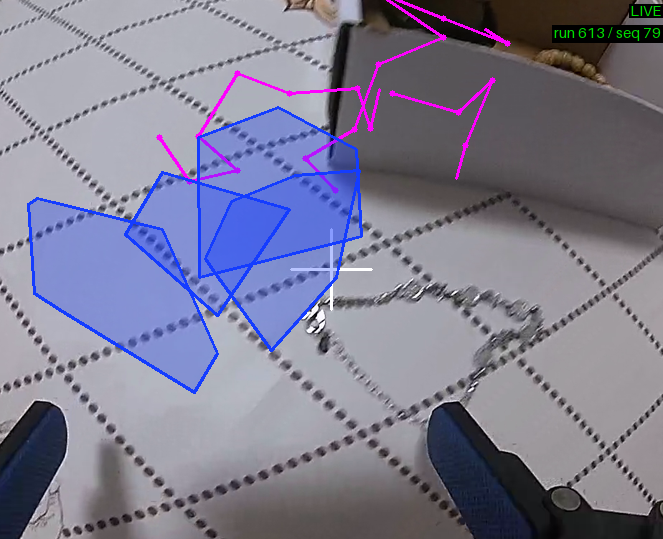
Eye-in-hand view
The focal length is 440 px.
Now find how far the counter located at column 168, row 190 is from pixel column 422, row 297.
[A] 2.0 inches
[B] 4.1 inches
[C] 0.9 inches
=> [B]
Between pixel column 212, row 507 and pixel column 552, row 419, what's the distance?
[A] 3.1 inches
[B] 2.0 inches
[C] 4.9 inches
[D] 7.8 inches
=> [C]
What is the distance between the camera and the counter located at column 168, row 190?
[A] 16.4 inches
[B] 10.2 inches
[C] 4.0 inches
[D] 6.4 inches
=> [D]
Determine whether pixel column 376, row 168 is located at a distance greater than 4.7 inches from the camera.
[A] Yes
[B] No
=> [A]
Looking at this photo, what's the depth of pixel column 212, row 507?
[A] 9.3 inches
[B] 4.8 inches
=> [B]
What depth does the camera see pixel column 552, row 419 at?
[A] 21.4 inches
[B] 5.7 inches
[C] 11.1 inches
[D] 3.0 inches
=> [B]
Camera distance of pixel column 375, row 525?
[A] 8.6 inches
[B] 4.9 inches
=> [B]
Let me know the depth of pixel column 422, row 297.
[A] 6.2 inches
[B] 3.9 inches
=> [A]
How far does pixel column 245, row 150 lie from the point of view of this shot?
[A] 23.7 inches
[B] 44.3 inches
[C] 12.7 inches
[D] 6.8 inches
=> [D]
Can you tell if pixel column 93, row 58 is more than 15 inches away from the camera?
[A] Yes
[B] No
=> [B]
